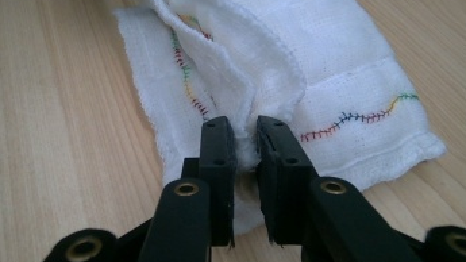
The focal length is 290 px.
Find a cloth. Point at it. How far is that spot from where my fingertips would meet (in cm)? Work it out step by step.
Where the fingertips would meet: pixel (241, 137), depth ≈ 11.2 cm
Cloth: pixel (255, 42), depth ≈ 11.8 cm
Ahead = object depth − fingertip depth = 11.8 − 11.2 = 0.6 cm
Right of the fingertips ≈ 0.6 cm
Down from the fingertips ≈ -3.8 cm
Total distance = √(ahead² + right² + down²) = √(0.6² + 0.6² + (-3.8)²) = 3.9 cm
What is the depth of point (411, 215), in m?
0.133
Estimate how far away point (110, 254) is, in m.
0.053
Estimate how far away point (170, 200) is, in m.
0.062
